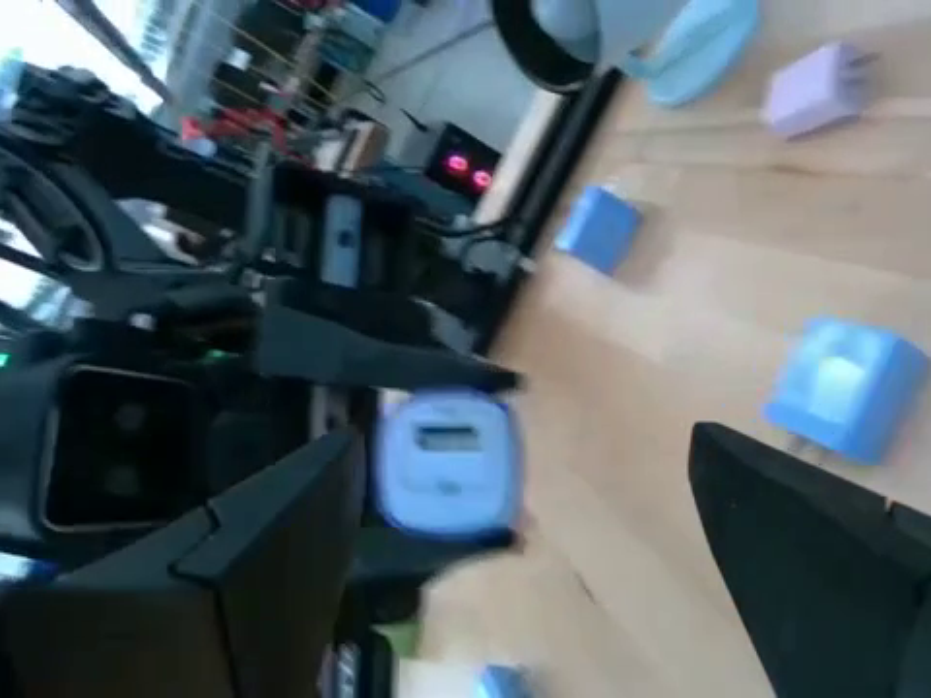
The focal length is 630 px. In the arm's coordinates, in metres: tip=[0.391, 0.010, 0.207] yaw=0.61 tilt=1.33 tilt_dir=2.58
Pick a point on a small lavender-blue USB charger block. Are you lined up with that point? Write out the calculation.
Small lavender-blue USB charger block: pixel (850, 380)
Spot straight below the gripper: right of the picture
Offset right in the picture ≈ -0.015 m
Offset up in the picture ≈ 0.114 m
Picture right, in the arm's axes = (cos(yaw), sin(yaw)) = (cos(0.61), sin(0.61)) = (0.820, 0.573)
Picture up, in the arm's axes = (-sin(yaw), cos(yaw)) = (-0.573, 0.820)
Move = offset right * picture right + offset up * picture up = -0.015 * (0.820, 0.573) + 0.114 * (-0.573, 0.820) = (-0.078, 0.085) m
Goal = tip + move = (0.391, 0.010) + (-0.078, 0.085) = (0.313, 0.095) m
Length of the move = sqrt((-0.078)^2 + 0.085^2) = 0.115 m
Lined up (within 0.02 m)? 0.115 >= 0.02, so no
